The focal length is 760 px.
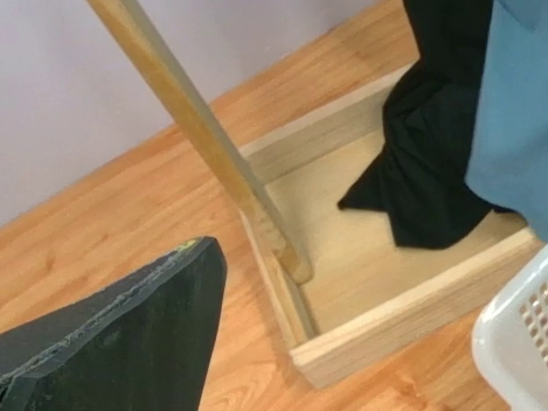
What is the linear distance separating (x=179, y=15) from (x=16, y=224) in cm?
28.0

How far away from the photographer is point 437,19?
2.145 feet

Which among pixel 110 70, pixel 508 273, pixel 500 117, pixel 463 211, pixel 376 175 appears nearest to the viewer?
pixel 500 117

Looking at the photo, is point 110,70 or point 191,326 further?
point 110,70

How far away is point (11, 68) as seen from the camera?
75.7 cm

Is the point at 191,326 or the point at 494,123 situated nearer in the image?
the point at 191,326

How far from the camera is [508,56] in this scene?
44.5cm

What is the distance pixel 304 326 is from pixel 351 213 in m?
0.13

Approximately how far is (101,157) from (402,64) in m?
0.34

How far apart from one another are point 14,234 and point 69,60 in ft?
0.66

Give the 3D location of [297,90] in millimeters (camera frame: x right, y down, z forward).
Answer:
(27, -124, 823)

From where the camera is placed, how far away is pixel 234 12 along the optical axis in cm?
80.1

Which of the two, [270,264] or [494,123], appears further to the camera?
[270,264]

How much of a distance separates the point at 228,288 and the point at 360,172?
0.16 meters

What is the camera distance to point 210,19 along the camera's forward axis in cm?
79.7

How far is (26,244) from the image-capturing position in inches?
33.23

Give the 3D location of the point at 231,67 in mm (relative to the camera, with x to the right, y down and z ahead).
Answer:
(-43, -151, 846)

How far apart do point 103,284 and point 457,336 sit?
1.150 feet

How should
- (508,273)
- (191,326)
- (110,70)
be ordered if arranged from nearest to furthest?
(191,326) < (508,273) < (110,70)

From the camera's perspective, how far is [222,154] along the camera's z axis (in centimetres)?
54.8

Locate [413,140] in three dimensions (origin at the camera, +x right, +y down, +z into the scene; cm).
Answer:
(12.2, -5.7, 65.9)

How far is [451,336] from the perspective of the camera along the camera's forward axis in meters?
0.60

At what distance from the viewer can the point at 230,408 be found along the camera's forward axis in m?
0.65
